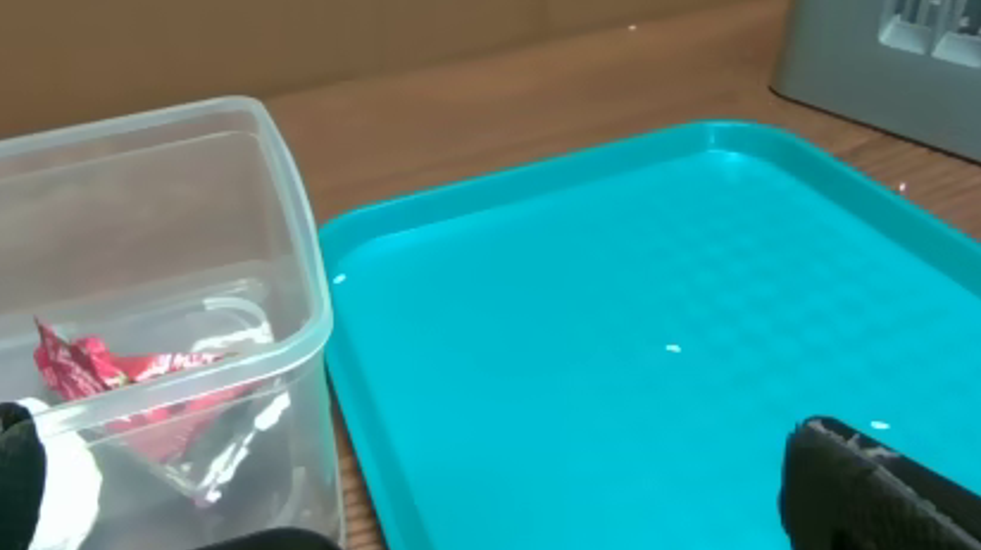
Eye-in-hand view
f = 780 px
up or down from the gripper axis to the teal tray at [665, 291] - down
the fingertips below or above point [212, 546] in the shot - above
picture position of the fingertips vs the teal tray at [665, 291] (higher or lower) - lower
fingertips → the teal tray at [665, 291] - 30.3 centimeters
